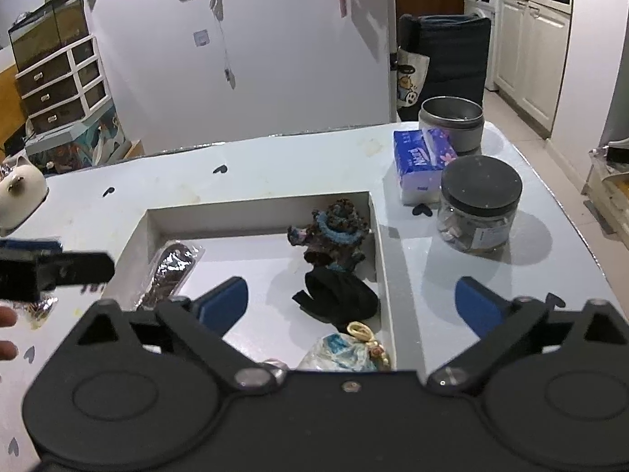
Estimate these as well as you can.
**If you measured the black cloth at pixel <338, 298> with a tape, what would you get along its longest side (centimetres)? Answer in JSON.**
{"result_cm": 7.7}

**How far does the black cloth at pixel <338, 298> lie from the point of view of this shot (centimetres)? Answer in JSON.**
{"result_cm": 31.2}

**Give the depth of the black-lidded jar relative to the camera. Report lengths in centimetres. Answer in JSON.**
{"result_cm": 36.0}

